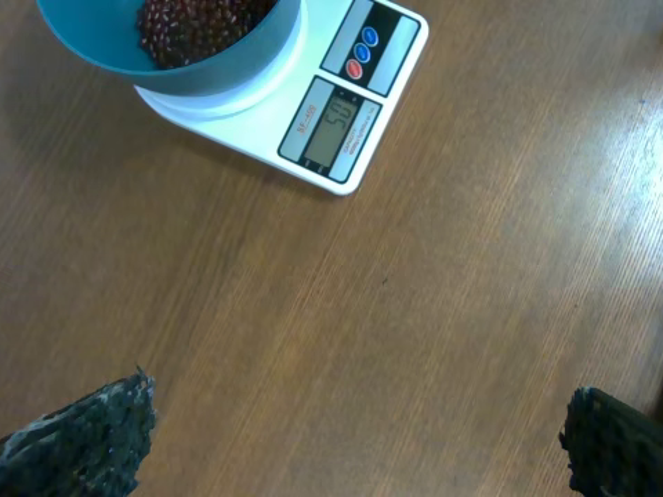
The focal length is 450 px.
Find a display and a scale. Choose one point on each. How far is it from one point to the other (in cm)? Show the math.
Display: at (330, 133), depth ~ 33.0 cm
Scale: at (303, 118), depth ~ 33.0 cm
Gap across the image ~ 2.3 cm
Depth gap = 33.0 - 33.0 = 0.0 cm
Straight-line distance = sqrt(gap across the image**2 + depth gap**2) = sqrt(2.3**2 + 0.0**2) = 2.3 cm
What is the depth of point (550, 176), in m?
0.331
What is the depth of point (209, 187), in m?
0.349
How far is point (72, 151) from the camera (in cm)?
36.4
